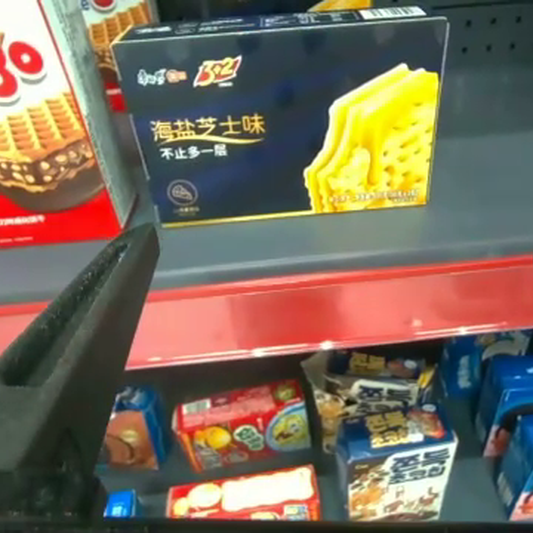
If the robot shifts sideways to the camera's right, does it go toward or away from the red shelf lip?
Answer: toward
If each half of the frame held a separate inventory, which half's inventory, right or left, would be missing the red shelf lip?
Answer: left
